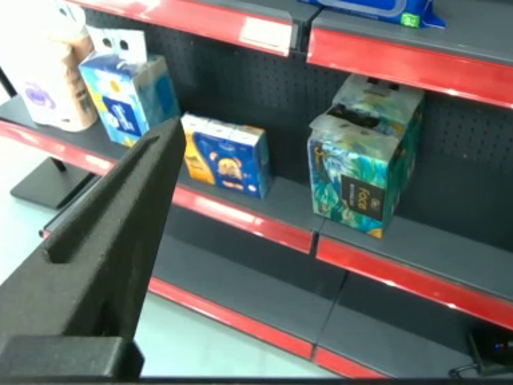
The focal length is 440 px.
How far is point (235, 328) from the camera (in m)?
0.962
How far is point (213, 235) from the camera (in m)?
1.078
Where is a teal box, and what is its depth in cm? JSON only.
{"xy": [130, 88], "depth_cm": 73.8}
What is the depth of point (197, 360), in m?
0.950
